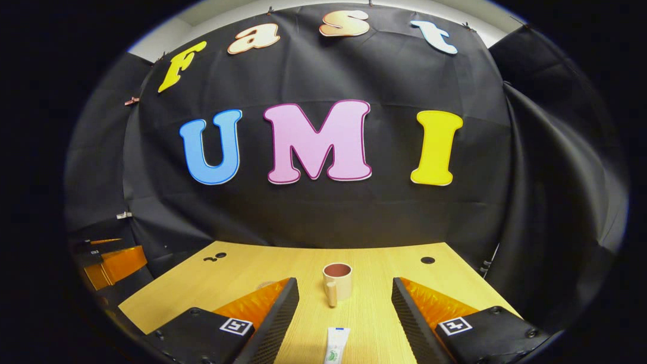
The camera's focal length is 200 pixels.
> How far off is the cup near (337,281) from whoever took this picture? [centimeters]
Approximately 41.5 cm.
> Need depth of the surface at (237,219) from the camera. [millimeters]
Approximately 766 mm.
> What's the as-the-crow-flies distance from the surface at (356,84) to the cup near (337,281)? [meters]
Approximately 0.693 m.
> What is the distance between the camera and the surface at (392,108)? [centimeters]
Approximately 58.6 cm.
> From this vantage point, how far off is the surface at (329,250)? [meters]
Approximately 0.759 m.
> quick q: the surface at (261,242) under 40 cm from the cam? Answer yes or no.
No.
